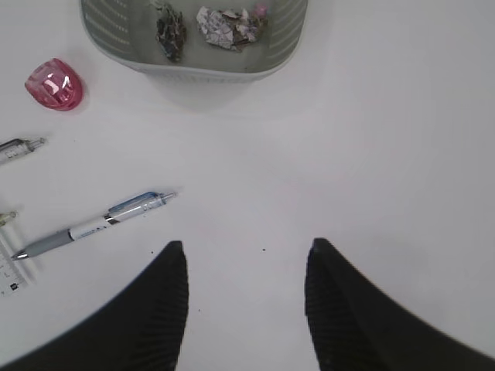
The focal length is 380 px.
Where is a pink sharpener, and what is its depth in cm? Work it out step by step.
Location: (54, 84)
Edges: (40, 103), (73, 70)
Apparent size = √((73 − 40)² + (103 − 70)²) = 47 px
Real size ≈ 3.9 cm
Distance = focal length × real size / apparent size = 380 × 3.9 / 47 = 31.5 cm
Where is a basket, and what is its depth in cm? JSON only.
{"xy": [121, 26], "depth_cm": 31.8}
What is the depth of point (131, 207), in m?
0.337
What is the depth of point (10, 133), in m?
0.334
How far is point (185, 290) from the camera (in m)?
0.111
